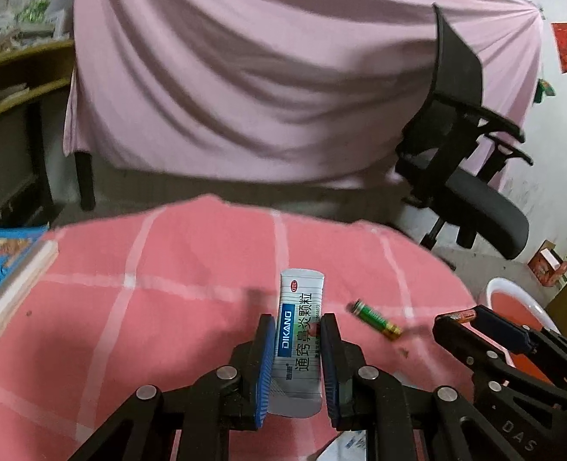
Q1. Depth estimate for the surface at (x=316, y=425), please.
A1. 105 mm

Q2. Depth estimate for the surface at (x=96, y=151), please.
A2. 725 mm

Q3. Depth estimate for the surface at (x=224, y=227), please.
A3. 201 mm

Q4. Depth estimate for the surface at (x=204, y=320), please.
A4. 142 mm

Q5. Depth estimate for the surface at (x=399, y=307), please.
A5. 188 mm

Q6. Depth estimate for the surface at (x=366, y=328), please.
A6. 166 mm

